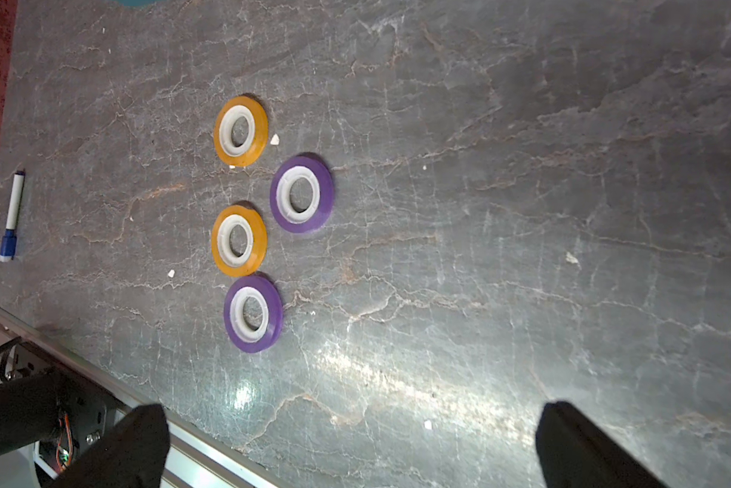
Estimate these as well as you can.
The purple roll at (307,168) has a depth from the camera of 29.7 centimetres.
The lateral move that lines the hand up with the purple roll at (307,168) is 3.0 centimetres to the left.
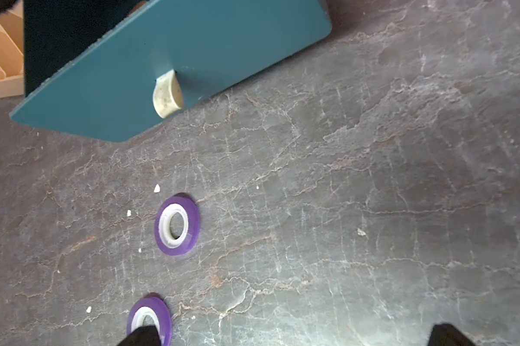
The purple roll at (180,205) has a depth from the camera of 28.3 centimetres.
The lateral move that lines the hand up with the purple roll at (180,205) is 10.7 centimetres to the left.
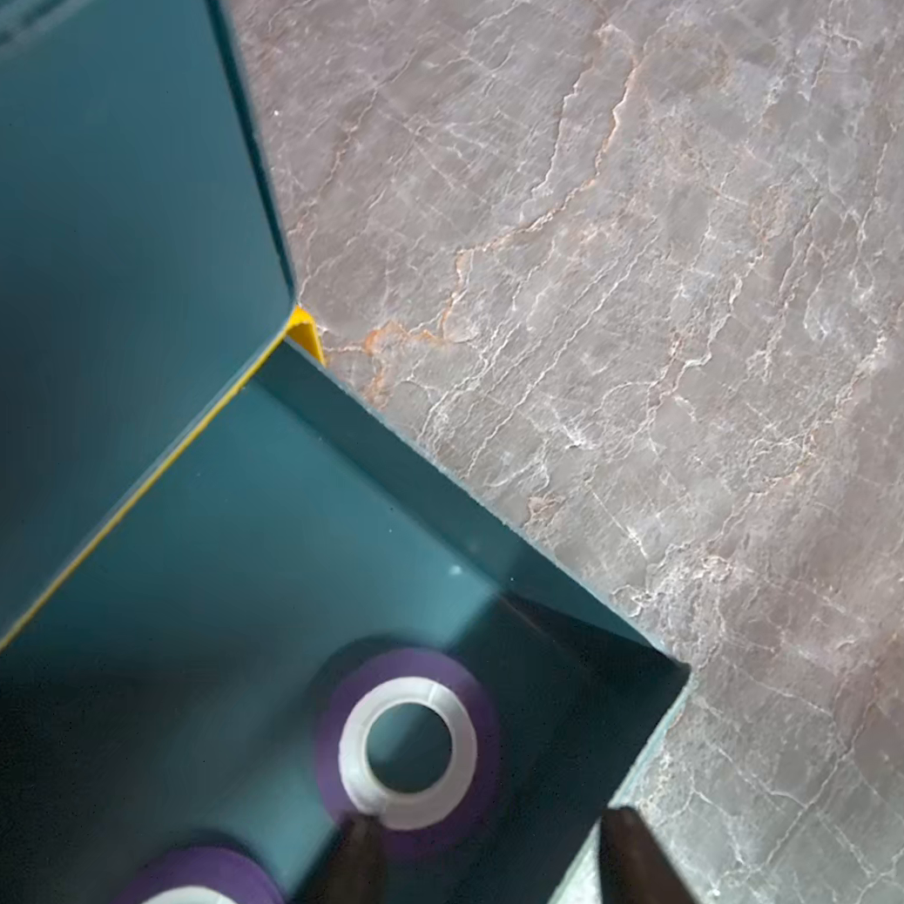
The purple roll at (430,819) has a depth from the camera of 17.6 centimetres.
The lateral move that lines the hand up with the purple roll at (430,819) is 1.8 centimetres to the left.
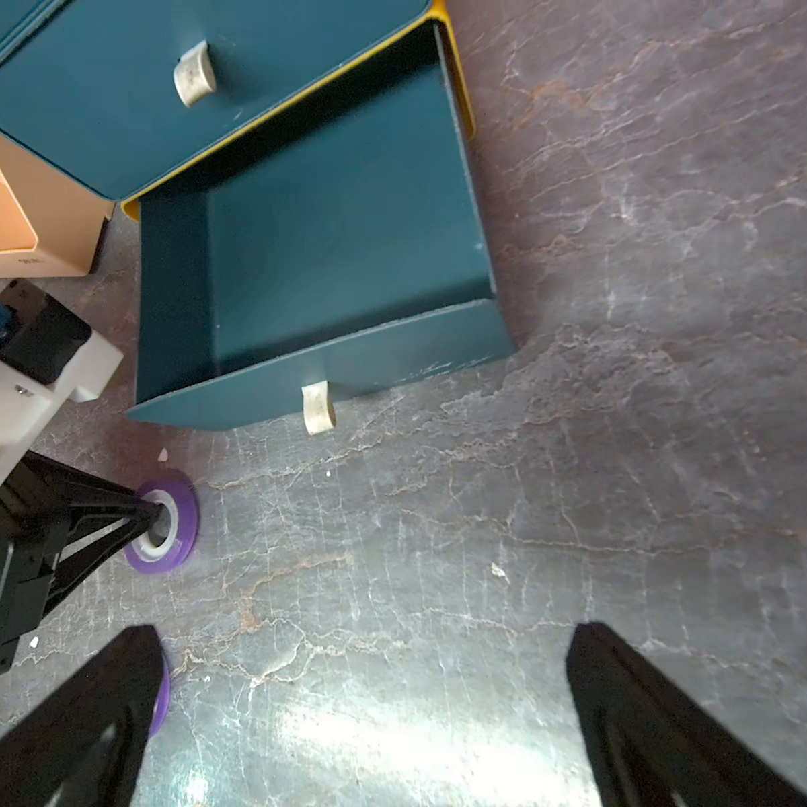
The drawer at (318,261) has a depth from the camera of 27.2 centimetres.
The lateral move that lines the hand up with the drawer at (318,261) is 2.5 centimetres to the left.
